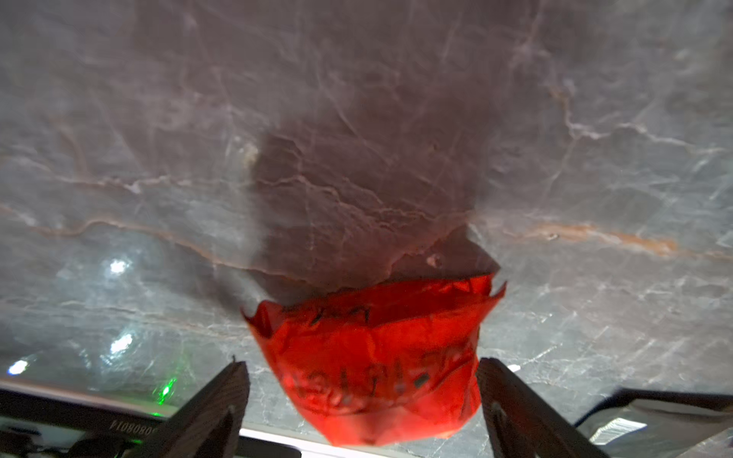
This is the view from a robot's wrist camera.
**Question:** For the spot at column 652, row 407 and the spot at column 113, row 124, which is farther from the camera? Return JSON.
**Answer:** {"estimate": "spot at column 652, row 407"}

**Question:** How far is the spot at column 61, row 112 located from the spot at column 74, row 422 (cm)? Return JSON.
**Answer:** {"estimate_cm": 17.3}

**Question:** Say the depth of the spot at column 654, row 220. Give it in cm. Return JSON.
**Answer:** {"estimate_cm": 8.2}

**Question:** Relative to the spot at column 456, row 335, how far back does the spot at column 74, row 422 sit (cm)? Return JSON.
**Answer:** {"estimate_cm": 6.8}

**Question:** Give me the range from the camera to the spot at column 69, row 390. Give it in cm. Return JSON.
**Answer:** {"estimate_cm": 13.8}

**Question:** Estimate the distance between the camera and the spot at column 61, row 112. Give it in cm. Return JSON.
**Answer:** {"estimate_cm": 6.5}

**Question:** Please estimate how far the spot at column 652, row 407 lies from the spot at column 456, row 335. Give it in cm. Return JSON.
**Answer:** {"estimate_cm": 15.9}

